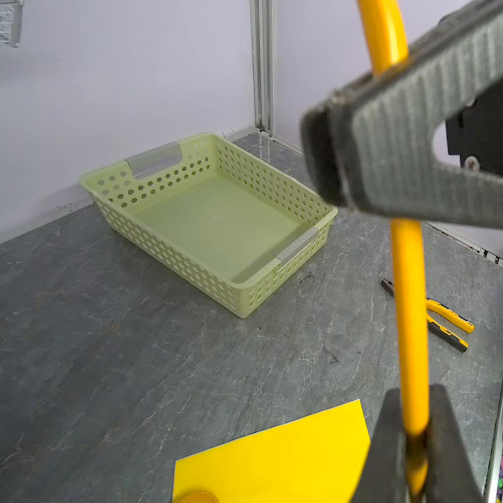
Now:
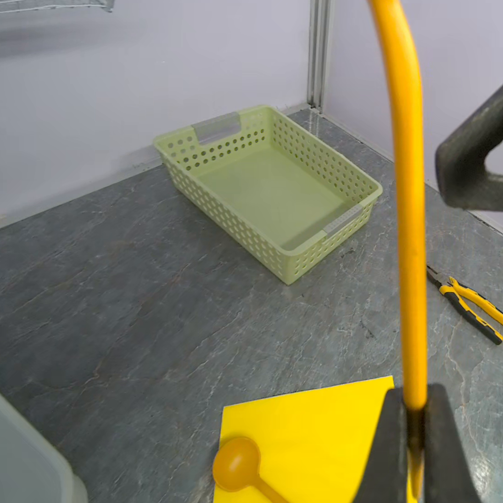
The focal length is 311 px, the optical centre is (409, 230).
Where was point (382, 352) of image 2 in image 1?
[347, 376]
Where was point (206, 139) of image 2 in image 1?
[143, 173]
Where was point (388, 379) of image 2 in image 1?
[356, 403]
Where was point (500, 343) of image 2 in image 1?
[465, 351]
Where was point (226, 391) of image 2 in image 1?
[178, 443]
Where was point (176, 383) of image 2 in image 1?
[119, 443]
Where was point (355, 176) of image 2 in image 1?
[309, 198]
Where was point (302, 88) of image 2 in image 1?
[249, 112]
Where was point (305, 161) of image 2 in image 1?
[255, 187]
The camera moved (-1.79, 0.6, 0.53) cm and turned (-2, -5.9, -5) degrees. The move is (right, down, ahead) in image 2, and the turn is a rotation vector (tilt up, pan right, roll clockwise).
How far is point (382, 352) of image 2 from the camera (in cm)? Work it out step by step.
Match in image 1: (347, 376)
Lens distortion: small, but non-square pixels can throw off triangulation
Estimated depth ~ 43.6 cm
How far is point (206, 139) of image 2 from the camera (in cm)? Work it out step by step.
Match in image 1: (143, 173)
Lens distortion: small, but non-square pixels can throw off triangulation
Estimated depth ~ 52.3 cm
